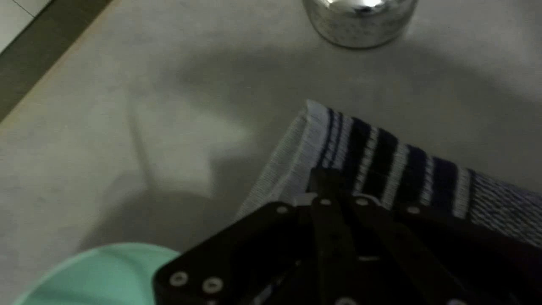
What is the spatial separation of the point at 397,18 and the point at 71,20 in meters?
1.636

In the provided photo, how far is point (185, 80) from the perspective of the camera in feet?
0.885

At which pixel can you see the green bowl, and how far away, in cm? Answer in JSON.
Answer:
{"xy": [110, 275], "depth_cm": 18.6}

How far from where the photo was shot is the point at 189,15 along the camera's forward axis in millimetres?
292

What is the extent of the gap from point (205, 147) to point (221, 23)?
119 mm

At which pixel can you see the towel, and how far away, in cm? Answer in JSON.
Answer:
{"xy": [424, 179], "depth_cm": 19.1}

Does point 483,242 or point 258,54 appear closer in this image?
point 483,242

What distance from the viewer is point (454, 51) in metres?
0.234

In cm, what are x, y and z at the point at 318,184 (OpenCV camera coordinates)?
(2.3, 1.5, 14.9)

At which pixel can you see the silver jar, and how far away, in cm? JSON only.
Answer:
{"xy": [364, 25], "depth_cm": 22.0}

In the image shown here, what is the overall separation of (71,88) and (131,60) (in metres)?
0.062

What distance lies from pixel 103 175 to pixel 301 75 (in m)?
0.181

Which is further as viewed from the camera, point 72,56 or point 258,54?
point 72,56

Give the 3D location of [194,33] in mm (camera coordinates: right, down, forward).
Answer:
(-69, -110, 284)

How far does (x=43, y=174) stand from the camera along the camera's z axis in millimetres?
267

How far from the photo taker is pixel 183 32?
0.941 feet

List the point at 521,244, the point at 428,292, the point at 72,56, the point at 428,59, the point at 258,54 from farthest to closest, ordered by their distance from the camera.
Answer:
the point at 72,56 → the point at 258,54 → the point at 428,59 → the point at 521,244 → the point at 428,292

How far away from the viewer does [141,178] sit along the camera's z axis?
9.77 inches

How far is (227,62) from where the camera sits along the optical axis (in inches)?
10.53

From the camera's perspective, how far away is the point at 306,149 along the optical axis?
0.669 ft
